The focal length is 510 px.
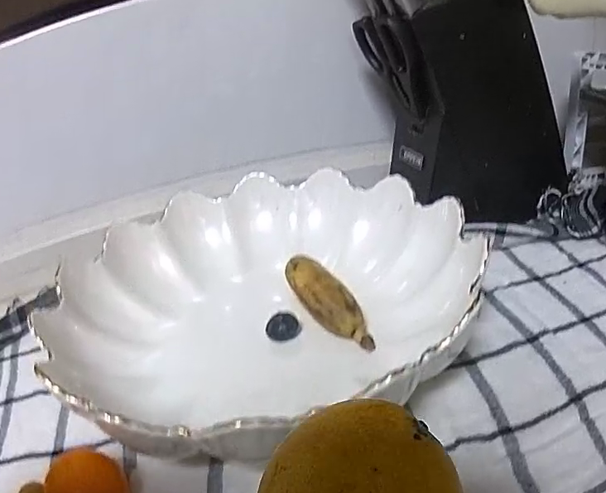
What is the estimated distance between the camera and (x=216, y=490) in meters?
0.24

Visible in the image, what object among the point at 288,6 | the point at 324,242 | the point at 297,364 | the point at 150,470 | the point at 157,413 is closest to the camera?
the point at 150,470

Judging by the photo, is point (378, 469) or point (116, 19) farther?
point (116, 19)

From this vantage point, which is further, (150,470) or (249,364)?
(249,364)

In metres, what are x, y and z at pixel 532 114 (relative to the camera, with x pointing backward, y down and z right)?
(-0.411, -0.126, 0.195)

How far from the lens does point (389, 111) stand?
51.4 cm

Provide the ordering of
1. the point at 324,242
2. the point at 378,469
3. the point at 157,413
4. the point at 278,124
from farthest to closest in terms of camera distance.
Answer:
the point at 278,124
the point at 324,242
the point at 157,413
the point at 378,469

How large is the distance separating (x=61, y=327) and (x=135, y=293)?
0.268ft

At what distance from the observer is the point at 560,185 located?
450 mm

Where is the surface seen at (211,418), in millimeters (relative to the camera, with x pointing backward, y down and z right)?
(-276, 95, -53)

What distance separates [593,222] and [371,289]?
0.23 metres

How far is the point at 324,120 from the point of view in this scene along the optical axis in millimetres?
504

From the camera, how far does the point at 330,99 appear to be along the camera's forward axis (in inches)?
19.54

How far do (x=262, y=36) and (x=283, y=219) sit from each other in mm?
182

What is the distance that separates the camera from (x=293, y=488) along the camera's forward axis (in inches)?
3.66

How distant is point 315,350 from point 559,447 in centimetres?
16.0

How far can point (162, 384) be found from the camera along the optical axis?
31.0 cm

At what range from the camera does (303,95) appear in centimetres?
48.8

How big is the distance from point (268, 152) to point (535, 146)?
0.25m

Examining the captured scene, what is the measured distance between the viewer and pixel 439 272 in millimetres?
330

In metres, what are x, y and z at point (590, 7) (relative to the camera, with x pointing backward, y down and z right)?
(-0.322, -0.201, 0.208)

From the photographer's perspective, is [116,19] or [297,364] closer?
[297,364]

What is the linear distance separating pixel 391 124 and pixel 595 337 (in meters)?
0.30
